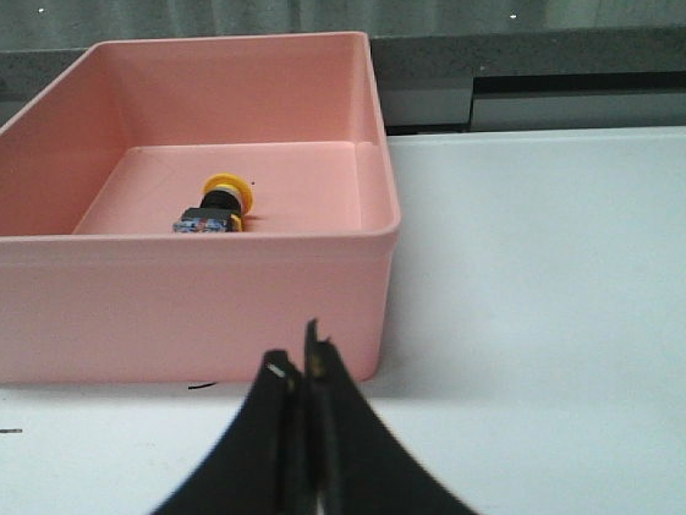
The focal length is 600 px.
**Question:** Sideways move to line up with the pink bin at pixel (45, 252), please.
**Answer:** Left: 0.115 m.

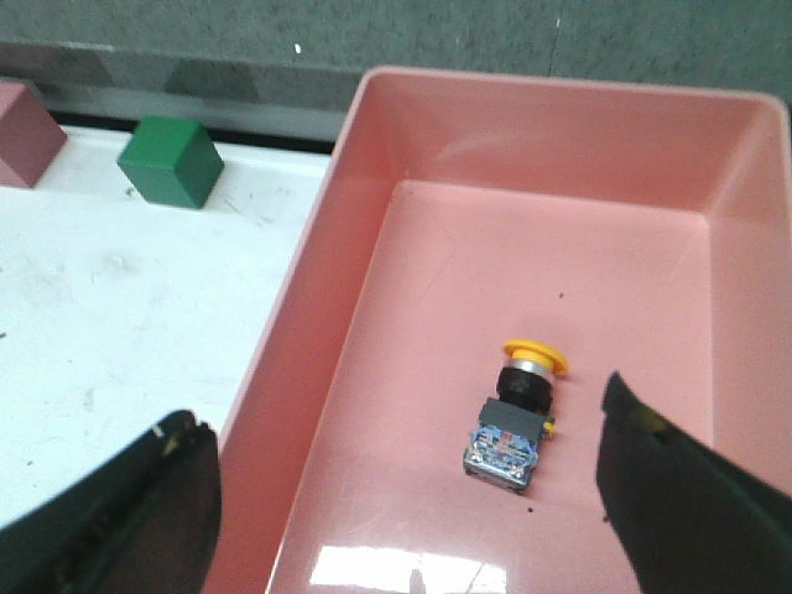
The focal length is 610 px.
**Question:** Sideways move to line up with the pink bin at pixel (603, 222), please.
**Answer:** Right: 0.139 m.

